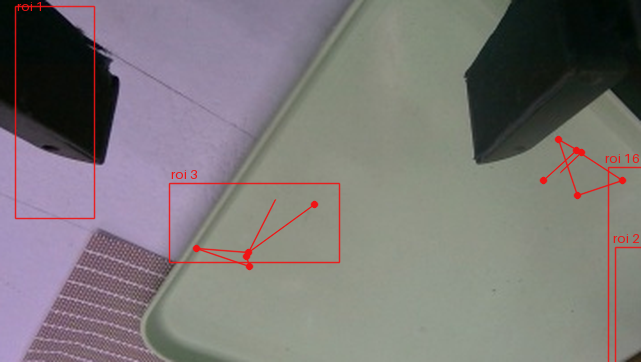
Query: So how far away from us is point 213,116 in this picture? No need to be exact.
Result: That's 18 cm.
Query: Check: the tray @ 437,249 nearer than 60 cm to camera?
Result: yes
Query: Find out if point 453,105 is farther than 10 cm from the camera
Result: yes
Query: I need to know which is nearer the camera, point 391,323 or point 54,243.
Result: It's point 54,243.
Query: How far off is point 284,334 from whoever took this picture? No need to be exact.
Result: The camera is 25 cm from point 284,334.
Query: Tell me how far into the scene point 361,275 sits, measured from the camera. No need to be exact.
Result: The camera is 24 cm from point 361,275.
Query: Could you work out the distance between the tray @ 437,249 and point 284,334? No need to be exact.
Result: approx 11 cm
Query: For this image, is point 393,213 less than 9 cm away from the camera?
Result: no
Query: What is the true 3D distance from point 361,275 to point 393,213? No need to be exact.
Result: About 5 cm apart.
